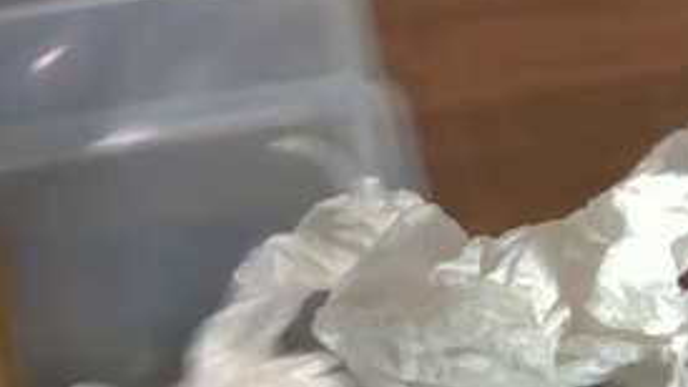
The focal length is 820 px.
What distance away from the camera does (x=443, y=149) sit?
0.316 metres

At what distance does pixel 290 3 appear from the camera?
0.353 metres

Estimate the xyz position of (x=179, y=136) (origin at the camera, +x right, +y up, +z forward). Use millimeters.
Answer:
(-62, 23, 341)

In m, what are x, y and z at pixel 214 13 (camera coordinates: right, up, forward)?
(-0.053, 0.076, 0.357)

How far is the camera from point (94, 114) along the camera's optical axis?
352mm

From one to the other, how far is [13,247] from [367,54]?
0.498 feet

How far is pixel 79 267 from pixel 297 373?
116 millimetres

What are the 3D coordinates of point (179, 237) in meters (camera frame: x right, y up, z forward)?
(-0.059, -0.016, 0.327)

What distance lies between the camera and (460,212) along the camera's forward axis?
1.003 ft

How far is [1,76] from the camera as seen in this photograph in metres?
0.365

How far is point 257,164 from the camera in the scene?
1.081 feet

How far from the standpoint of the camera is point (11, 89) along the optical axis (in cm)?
36.2

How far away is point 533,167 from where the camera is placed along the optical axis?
1.002ft

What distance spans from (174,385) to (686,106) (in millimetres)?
213

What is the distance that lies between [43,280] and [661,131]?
23.8 cm

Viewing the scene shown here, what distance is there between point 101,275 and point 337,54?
0.398ft

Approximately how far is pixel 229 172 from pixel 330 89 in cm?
5.0

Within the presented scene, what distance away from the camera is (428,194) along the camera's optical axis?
310 mm
